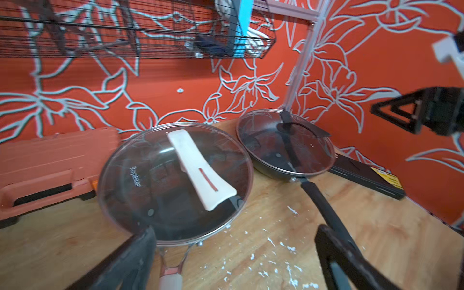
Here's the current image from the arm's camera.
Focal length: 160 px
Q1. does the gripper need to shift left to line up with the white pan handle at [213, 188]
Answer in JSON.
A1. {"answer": true}

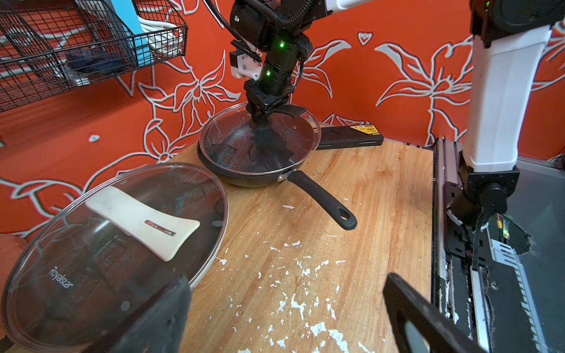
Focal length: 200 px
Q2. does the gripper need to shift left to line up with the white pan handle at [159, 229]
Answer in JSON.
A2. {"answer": true}

